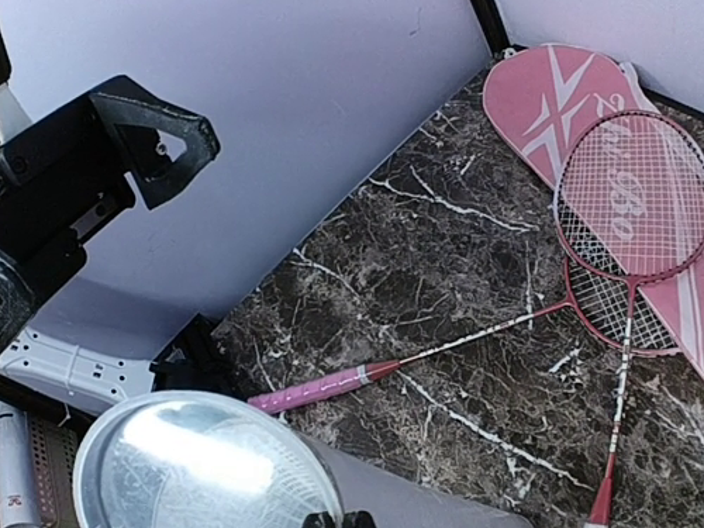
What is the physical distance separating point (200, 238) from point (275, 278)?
12.9cm

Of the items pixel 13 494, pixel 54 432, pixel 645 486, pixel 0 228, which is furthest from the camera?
pixel 54 432

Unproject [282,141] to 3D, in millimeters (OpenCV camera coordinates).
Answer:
(-102, -181, 692)

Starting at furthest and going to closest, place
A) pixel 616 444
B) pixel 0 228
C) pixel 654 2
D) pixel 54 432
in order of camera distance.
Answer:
pixel 54 432 → pixel 654 2 → pixel 616 444 → pixel 0 228

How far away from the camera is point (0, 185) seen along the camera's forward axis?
0.171 meters

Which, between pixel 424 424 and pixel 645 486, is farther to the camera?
pixel 424 424

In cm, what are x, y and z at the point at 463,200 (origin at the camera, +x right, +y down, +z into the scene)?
(15.1, -8.6, 63.8)

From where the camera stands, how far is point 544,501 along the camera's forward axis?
0.398m

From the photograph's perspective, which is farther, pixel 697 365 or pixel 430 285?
pixel 430 285

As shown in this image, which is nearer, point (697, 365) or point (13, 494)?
point (697, 365)

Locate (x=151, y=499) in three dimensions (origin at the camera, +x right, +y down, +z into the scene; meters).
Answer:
(-0.047, 0.055, 0.097)

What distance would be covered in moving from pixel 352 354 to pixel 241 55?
418 millimetres

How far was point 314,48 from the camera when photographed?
2.116 ft

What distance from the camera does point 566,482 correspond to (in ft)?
1.307

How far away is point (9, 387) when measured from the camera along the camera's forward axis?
610mm

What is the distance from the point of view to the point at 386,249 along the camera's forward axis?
2.155ft

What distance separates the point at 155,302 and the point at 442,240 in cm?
44.1

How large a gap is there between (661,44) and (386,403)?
594 millimetres

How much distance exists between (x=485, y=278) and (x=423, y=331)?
9.8 cm

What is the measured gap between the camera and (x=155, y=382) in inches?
20.22

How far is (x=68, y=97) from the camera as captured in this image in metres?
0.493

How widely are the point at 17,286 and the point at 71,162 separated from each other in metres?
0.103

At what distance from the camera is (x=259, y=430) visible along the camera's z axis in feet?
0.316
